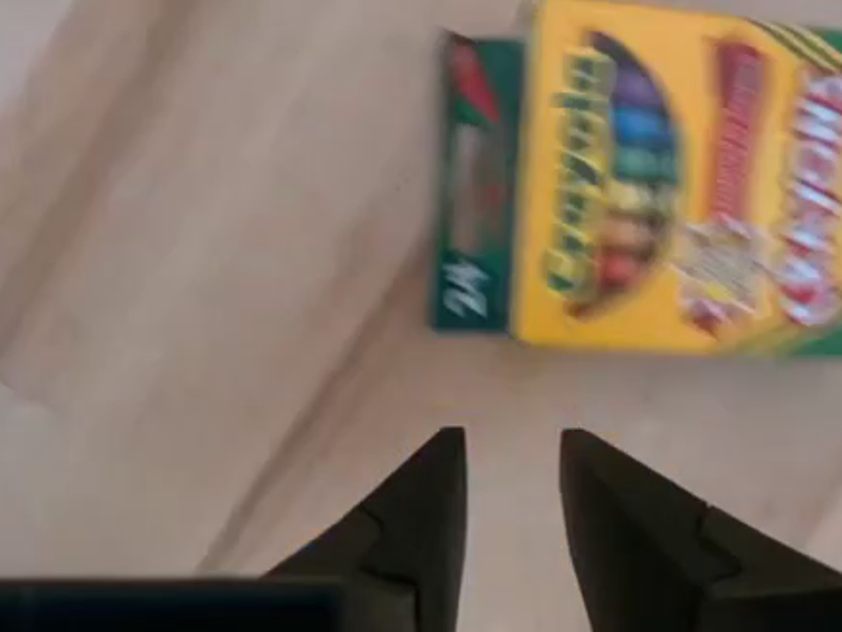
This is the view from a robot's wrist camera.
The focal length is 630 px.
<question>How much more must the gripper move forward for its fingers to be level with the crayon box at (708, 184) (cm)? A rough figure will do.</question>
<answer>around 4 centimeters</answer>
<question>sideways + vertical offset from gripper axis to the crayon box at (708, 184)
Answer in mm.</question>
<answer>42 millimeters to the right and 44 millimeters up</answer>
